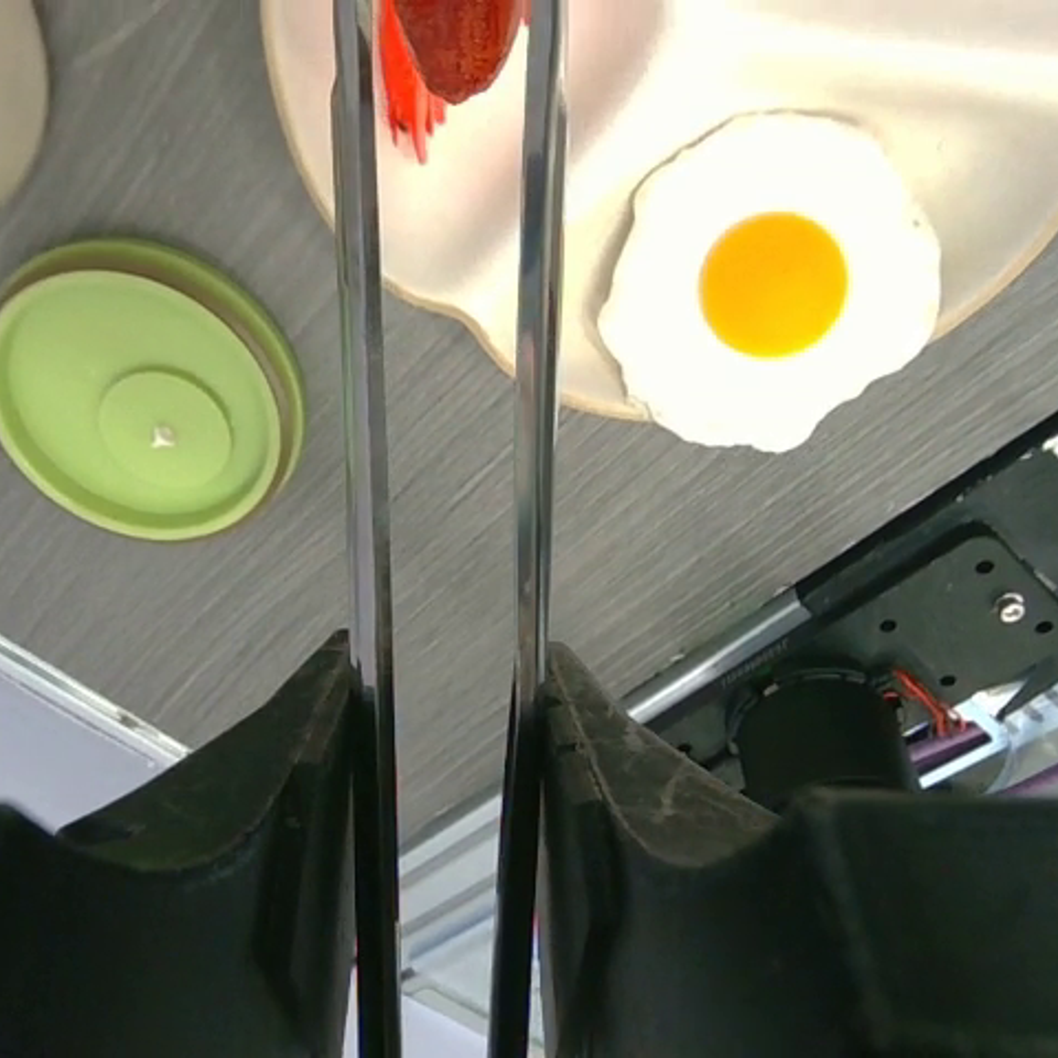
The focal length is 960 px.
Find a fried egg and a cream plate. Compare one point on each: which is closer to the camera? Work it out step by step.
Fried egg: pixel (774, 281), depth ≈ 26.1 cm
Cream plate: pixel (970, 78), depth ≈ 22.9 cm
Comparison: 22.9 < 26.1
Closer to the camera: cream plate
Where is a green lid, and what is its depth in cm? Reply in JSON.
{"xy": [139, 373], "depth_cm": 32.3}
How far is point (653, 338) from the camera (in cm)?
27.4
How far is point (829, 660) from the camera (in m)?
0.372
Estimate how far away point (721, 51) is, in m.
0.230
